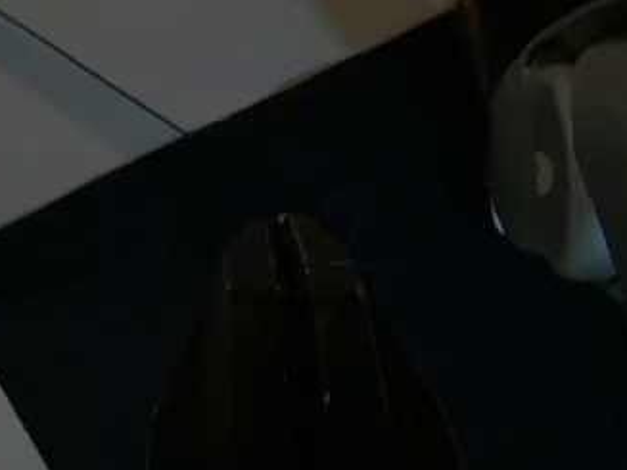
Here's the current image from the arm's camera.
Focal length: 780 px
Of the point at (254,282) and the point at (39,419), the one farther from the camera is the point at (39,419).
Of the point at (557,177) and the point at (108,89), the one farther from the camera is the point at (108,89).
Of the point at (361,35) and the point at (380,380), the one farther from the camera is the point at (361,35).
The point at (77,81) is at a depth of 23.6 in.
